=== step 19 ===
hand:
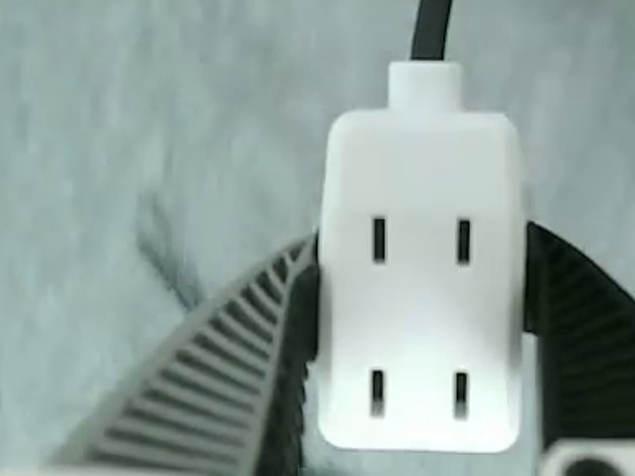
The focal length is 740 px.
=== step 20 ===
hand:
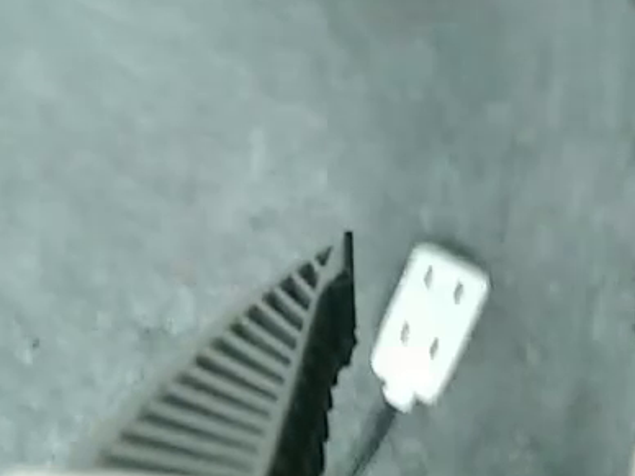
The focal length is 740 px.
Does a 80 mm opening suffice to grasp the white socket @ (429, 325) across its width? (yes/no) yes
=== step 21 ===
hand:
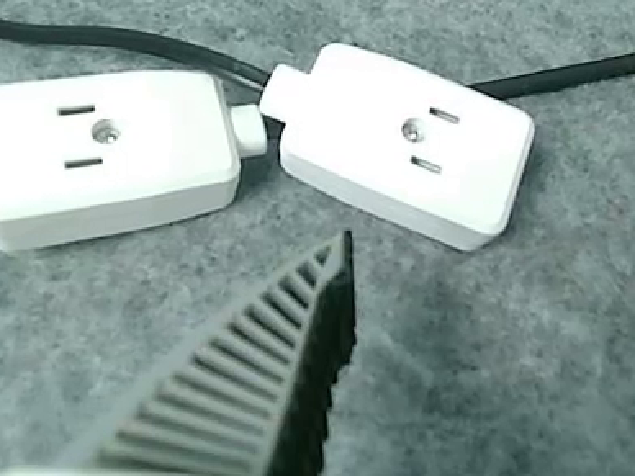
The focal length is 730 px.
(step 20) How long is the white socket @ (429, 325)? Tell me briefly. close to 66 mm
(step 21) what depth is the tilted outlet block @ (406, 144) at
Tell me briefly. About 139 mm.
